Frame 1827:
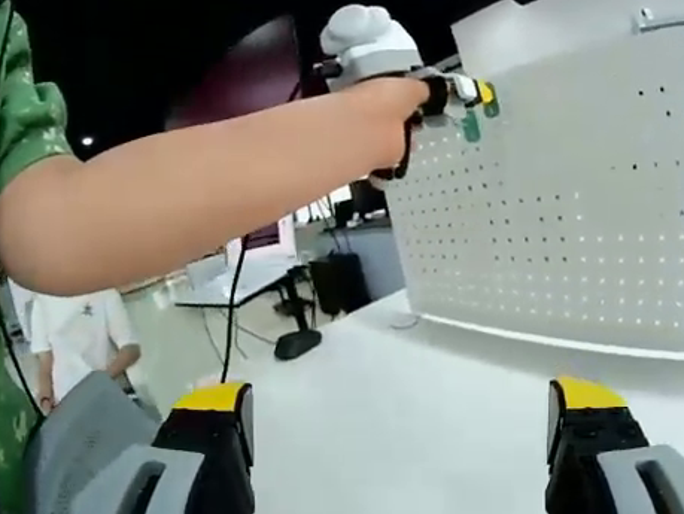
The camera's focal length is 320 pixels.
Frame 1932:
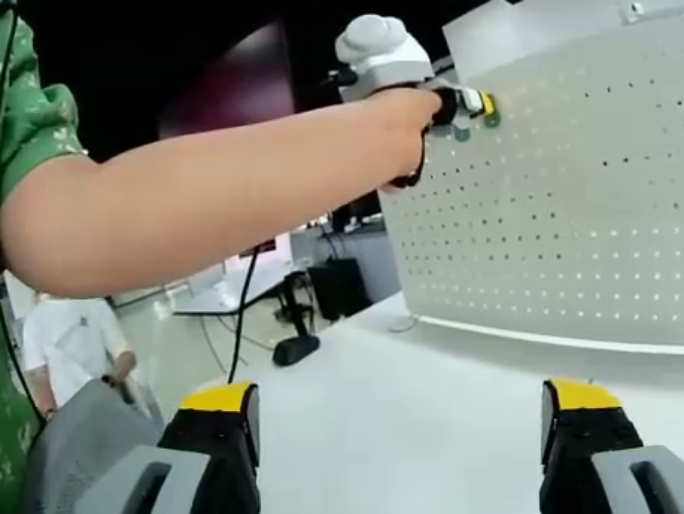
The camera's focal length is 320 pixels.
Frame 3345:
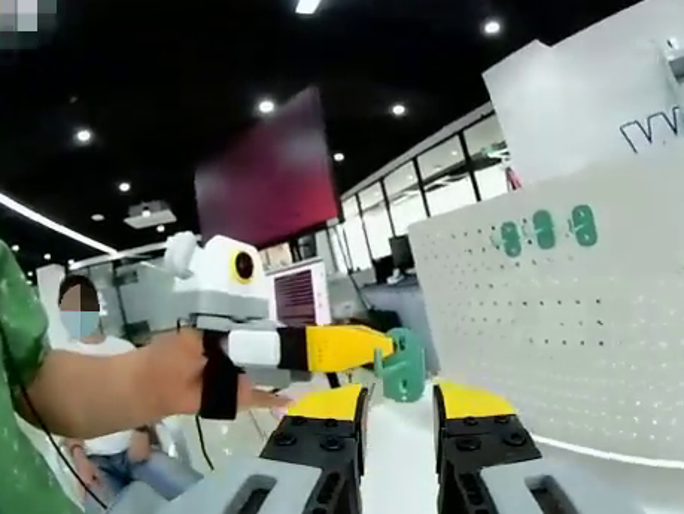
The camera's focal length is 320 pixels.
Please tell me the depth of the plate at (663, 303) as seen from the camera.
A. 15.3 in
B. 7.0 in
B. 7.0 in
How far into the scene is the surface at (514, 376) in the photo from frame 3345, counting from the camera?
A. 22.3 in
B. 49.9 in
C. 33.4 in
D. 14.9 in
D. 14.9 in
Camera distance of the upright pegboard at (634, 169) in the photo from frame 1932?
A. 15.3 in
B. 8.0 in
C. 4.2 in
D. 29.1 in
B. 8.0 in
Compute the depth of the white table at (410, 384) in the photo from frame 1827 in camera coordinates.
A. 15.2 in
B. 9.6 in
A. 15.2 in
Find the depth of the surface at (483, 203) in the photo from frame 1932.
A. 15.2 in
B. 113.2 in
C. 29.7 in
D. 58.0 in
A. 15.2 in
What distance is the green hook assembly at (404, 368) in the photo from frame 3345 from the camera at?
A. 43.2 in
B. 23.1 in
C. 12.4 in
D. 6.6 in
D. 6.6 in
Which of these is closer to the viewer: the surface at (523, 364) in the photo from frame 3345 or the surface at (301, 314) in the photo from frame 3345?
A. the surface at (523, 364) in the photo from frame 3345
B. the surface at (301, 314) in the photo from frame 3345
A. the surface at (523, 364) in the photo from frame 3345
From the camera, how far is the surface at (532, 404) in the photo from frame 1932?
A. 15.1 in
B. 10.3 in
B. 10.3 in
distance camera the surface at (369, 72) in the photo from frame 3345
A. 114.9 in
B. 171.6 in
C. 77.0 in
A. 114.9 in
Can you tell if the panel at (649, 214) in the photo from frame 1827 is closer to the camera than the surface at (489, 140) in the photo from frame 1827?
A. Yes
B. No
A. Yes
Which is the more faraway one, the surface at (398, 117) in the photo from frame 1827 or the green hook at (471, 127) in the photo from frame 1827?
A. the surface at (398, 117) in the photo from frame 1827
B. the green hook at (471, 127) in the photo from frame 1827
B. the green hook at (471, 127) in the photo from frame 1827
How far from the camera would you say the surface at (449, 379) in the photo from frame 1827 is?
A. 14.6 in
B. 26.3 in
A. 14.6 in
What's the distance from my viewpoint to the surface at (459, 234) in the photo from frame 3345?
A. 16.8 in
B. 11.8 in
A. 16.8 in
